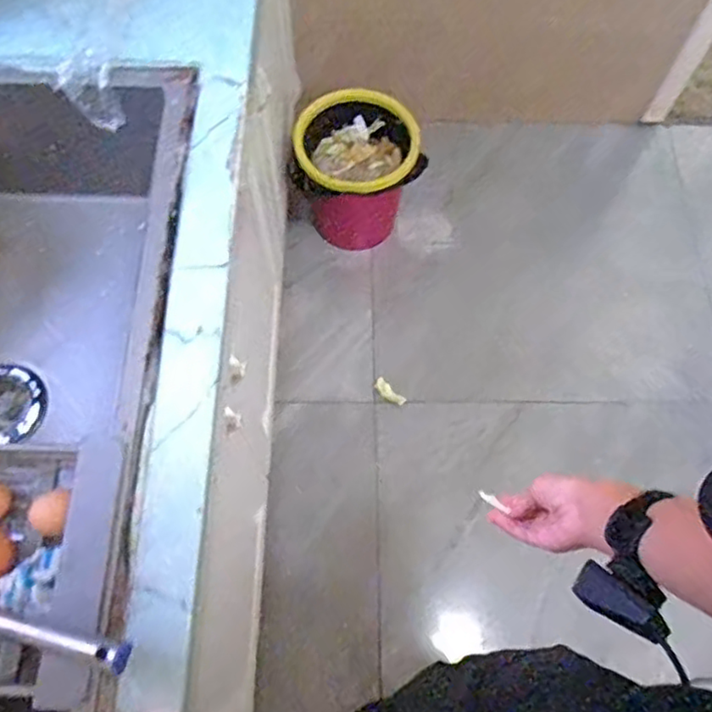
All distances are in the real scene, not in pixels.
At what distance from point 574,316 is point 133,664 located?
1.304 meters

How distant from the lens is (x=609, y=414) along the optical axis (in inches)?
57.42

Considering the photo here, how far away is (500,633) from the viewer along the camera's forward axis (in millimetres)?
1266

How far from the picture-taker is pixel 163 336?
614 millimetres

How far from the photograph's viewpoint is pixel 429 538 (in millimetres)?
1338

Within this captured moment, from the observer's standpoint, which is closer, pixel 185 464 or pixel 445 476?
pixel 185 464

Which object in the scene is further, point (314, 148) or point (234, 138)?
point (314, 148)

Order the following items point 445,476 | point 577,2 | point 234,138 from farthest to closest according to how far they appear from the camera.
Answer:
point 577,2 → point 445,476 → point 234,138

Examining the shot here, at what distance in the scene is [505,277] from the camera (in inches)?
62.89

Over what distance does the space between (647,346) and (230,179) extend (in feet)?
3.858

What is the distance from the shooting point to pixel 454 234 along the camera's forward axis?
5.290 feet

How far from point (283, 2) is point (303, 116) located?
0.754 feet

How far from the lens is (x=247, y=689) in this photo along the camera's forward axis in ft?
3.336

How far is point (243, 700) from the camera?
3.296 feet

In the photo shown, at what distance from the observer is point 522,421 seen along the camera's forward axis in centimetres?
142.1

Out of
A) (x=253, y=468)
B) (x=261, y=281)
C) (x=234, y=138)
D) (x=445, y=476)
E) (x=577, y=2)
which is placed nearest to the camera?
(x=234, y=138)

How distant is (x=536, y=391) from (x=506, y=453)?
25.8 centimetres

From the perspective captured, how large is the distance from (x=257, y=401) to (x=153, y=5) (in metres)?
0.641

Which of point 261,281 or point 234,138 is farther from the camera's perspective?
point 261,281

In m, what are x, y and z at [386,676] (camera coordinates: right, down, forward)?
(0.058, 0.605, 1.226)

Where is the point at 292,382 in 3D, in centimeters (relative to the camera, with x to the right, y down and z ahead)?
(-14.1, 5.9, 144.9)

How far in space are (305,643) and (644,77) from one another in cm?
149.4

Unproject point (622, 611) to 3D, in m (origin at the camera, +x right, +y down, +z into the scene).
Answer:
(0.203, 0.194, 0.495)
